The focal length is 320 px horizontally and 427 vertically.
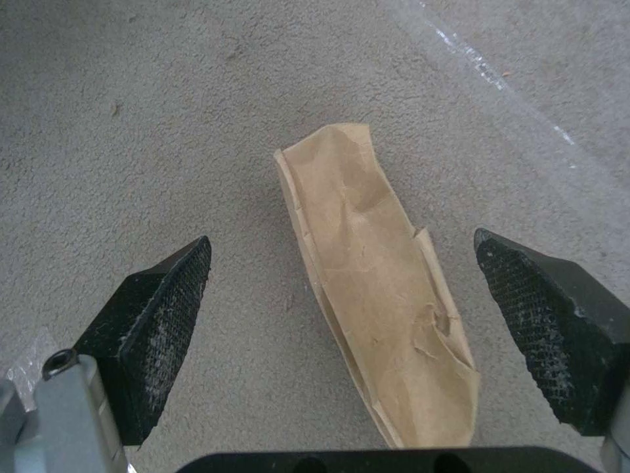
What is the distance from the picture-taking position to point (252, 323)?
21.8 cm

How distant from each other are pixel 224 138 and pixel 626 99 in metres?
0.32

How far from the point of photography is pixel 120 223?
231mm

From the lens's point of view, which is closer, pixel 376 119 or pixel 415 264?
pixel 415 264

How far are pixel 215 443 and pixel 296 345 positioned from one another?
0.227 ft

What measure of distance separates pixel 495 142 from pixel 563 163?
5.3cm

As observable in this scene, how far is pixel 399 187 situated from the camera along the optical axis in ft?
0.78

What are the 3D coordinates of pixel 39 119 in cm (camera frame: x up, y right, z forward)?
(7.1, -21.7, 24.8)

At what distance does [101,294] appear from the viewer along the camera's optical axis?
220mm

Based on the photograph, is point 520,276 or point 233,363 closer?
point 520,276

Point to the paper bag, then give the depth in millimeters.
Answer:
(378, 290), 178 millimeters

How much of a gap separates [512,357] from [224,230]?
21.4 cm

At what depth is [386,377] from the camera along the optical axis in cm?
17.4

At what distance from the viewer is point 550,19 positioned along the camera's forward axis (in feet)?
0.88

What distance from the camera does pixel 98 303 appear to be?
219mm

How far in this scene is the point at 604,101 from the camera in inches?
10.00

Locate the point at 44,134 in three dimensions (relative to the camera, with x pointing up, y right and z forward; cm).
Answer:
(6.2, -21.1, 24.5)

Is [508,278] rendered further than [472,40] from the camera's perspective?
No
